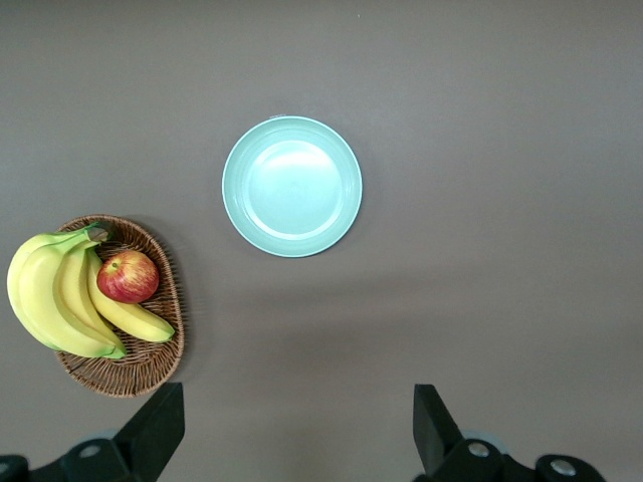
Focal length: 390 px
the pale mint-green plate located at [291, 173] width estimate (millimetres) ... 200
